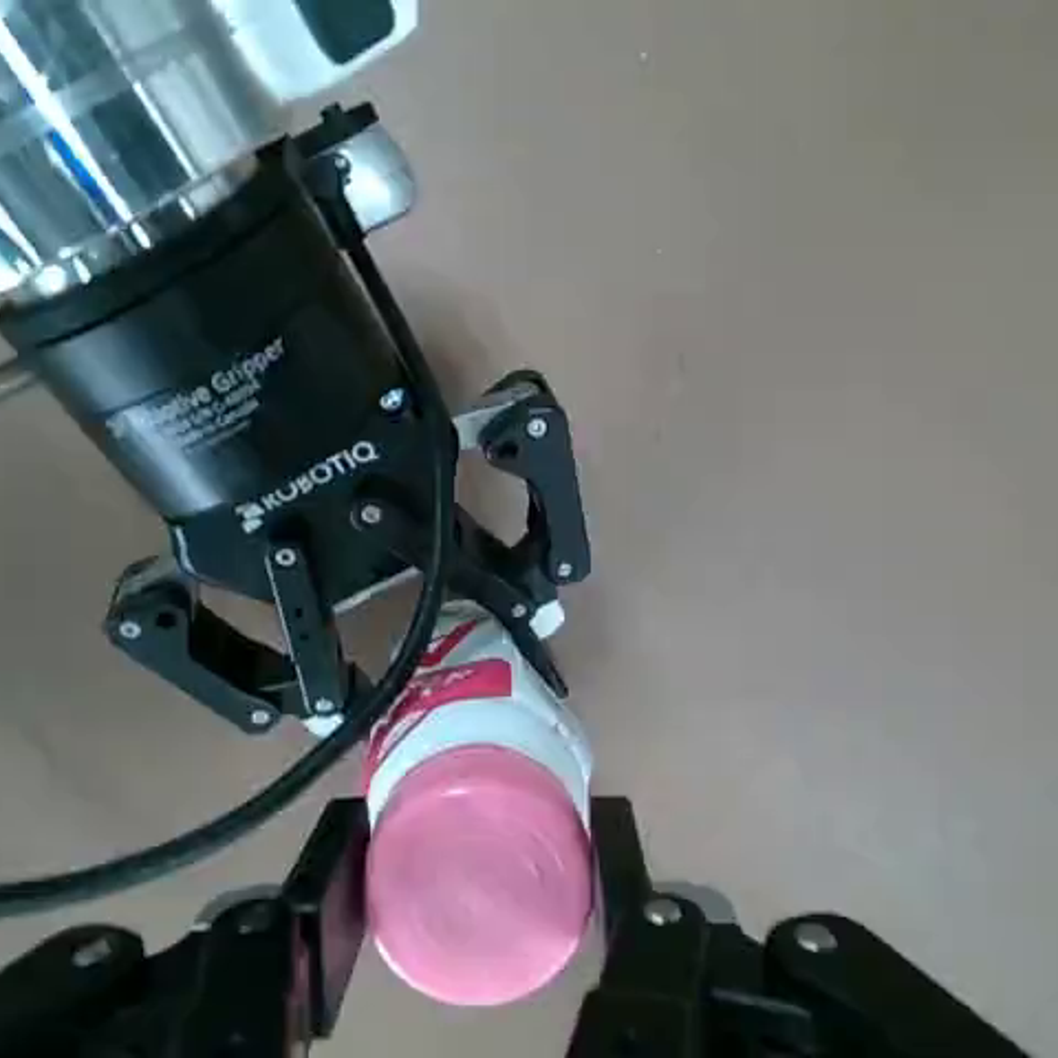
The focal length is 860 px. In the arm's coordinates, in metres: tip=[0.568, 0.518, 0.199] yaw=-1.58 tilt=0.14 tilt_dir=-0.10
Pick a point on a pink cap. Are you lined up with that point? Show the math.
Pink cap: pixel (472, 871)
Where the gripper would land: (485, 831)
Error right in the picture ≈ -0.001 m
Error up in the picture ≈ 0.001 m
Picture right, in the arm's axes = (cos(yaw), sin(yaw)) = (cos(-1.58), sin(-1.58)) = (-0.009, -1.000)
Picture up, in the arm's axes = (-sin(yaw), cos(yaw)) = (1.000, -0.009)
Move = error right · picture right + error up · picture up = -0.001 · (-0.009, -1.000) + 0.001 · (1.000, -0.009) = (0.001, 0.001) m
New position = tip + move = (0.568, 0.518) + (0.001, 0.001) = (0.569, 0.519) m
Distance to move = √(0.001² + 0.001²) = 0.001 m
Lined up (within 0.02 m)? 0.001 < 0.02, so yes
